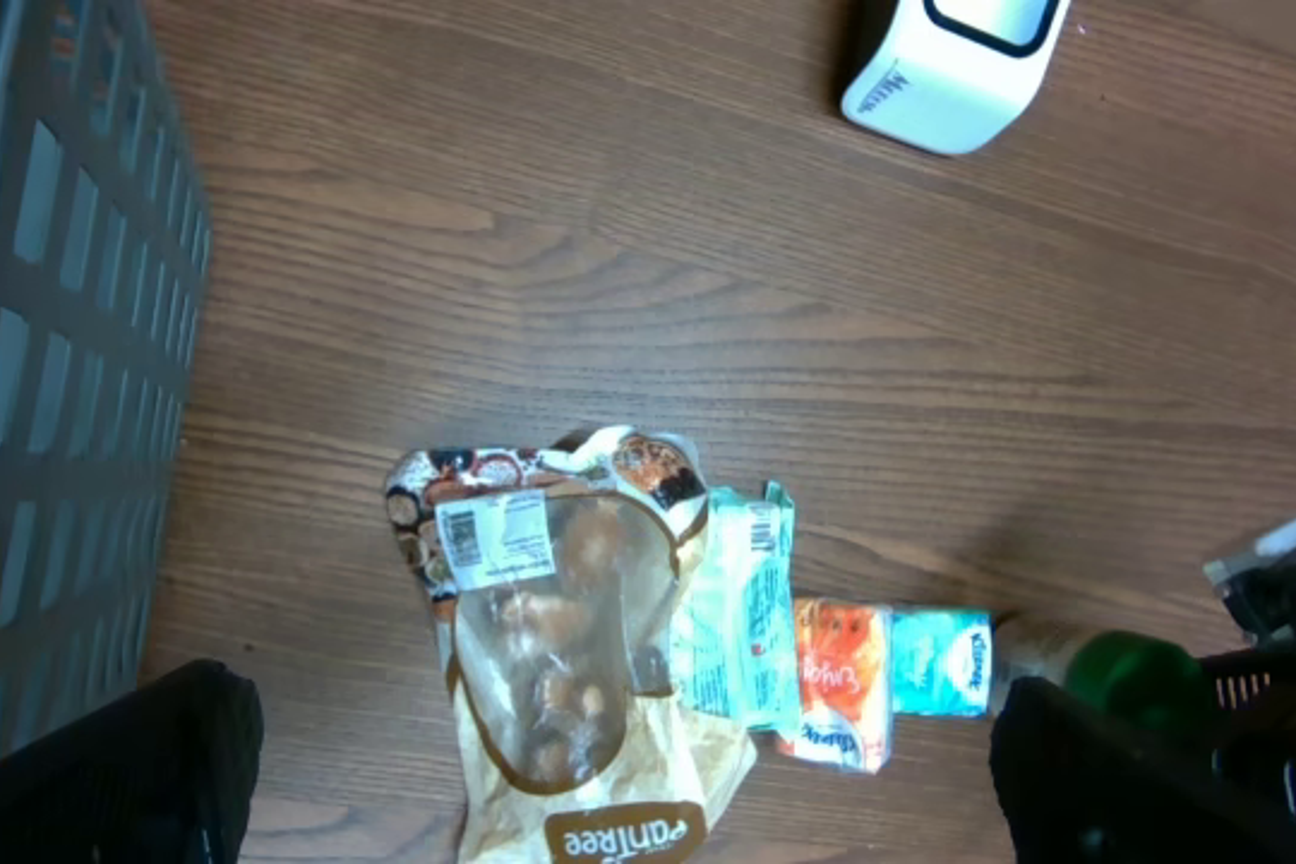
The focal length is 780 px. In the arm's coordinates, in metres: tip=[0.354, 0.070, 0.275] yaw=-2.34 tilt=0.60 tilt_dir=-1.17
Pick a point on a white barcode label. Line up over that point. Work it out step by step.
White barcode label: pixel (490, 529)
Going straight down, the gripper lands at: (464, 562)
Gap right in the picture ≈ 0.010 m
Gap up in the picture ≈ 0.014 m
Picture right, in the arm's axes = (cos(yaw), sin(yaw)) = (cos(-2.34), sin(-2.34)) = (-0.696, -0.718)
Picture up, in the arm's axes = (-sin(yaw), cos(yaw)) = (0.718, -0.696)
Move = gap right · picture right + gap up · picture up = 0.010 · (-0.696, -0.718) + 0.014 · (0.718, -0.696) = (0.003, -0.017) m
New position = tip + move = (0.354, 0.070) + (0.003, -0.017) = (0.357, 0.053) m
Length of the move = √(0.003² + (-0.017)²) = 0.017 m
Lined up already (within 0.02 m)? 0.017 < 0.02, so yes
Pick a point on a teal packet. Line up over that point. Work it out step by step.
Teal packet: pixel (939, 639)
Going straight down, the gripper lands at: (464, 562)
Gap right in the picture ≈ 0.241 m
Gap up in the picture ≈ -0.042 m
Picture right, in the arm's axes = (cos(yaw), sin(yaw)) = (cos(-2.34), sin(-2.34)) = (-0.696, -0.718)
Picture up, in the arm's axes = (-sin(yaw), cos(yaw)) = (0.718, -0.696)
Move = gap right · picture right + gap up · picture up = 0.241 · (-0.696, -0.718) + (-0.042) · (0.718, -0.696) = (-0.198, -0.144) m
New position = tip + move = (0.354, 0.070) + (-0.198, -0.144) = (0.156, -0.074) m
Length of the move = √((-0.198)² + (-0.144)²) = 0.245 m
Lined up already (within 0.02 m)? 0.245 ≥ 0.02, so no
